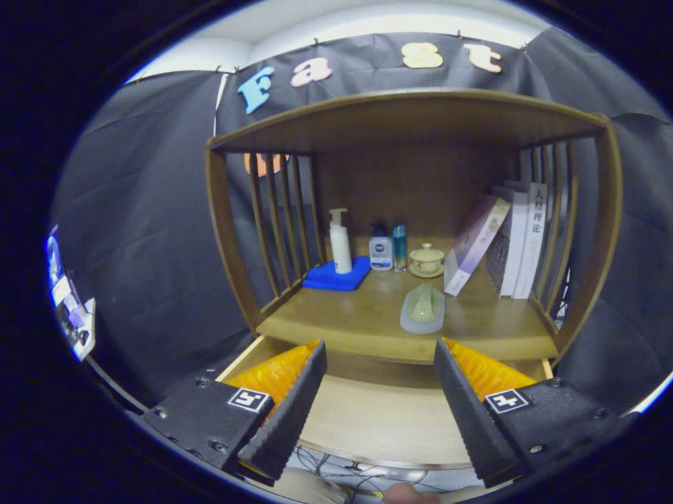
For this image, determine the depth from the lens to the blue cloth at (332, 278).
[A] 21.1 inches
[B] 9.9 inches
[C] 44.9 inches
[A] 21.1 inches
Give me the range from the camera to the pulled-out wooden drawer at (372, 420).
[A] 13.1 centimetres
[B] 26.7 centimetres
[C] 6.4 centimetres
[B] 26.7 centimetres
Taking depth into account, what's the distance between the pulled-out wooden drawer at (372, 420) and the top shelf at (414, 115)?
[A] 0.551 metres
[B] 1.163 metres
[A] 0.551 metres
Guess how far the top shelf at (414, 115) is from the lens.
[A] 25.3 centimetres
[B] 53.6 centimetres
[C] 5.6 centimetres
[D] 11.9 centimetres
[A] 25.3 centimetres
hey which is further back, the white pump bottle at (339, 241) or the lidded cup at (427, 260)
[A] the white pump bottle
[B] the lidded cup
[A] the white pump bottle
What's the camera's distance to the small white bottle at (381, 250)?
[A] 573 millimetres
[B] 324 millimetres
[A] 573 millimetres
